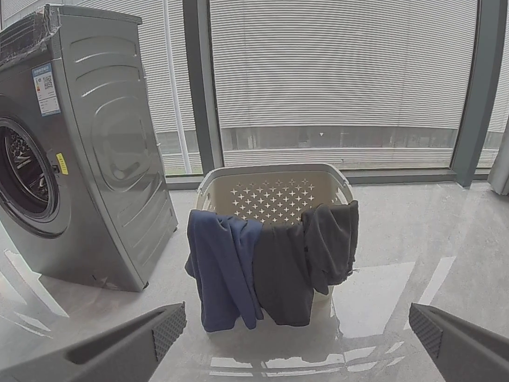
**Question:** To get to the black garment at <307, 255> in this view, which way must the blue garment at <220, 260> slide, left or right?
**Answer:** right

**Question:** Camera-relative depth: does the beige laundry basket at <267, 193> move closer or farther to get to the blue garment at <220, 260>?
**Answer:** closer

**Question:** Is the black garment at <307, 255> too wide relative to a 13 centimetres gripper opening? Reply YES or NO.
**Answer:** YES

**Question:** In this wrist-camera image, is the black garment at <307, 255> closer to the camera than the beige laundry basket at <267, 193> or farther from it?
**Answer:** closer

**Question:** To get the beige laundry basket at <267, 193> onto the blue garment at <220, 260>, is the required image direction down or up?
**Answer:** down

**Question:** with the black garment at <307, 255> as reference, is the beige laundry basket at <267, 193> up or down in the image
**Answer:** up

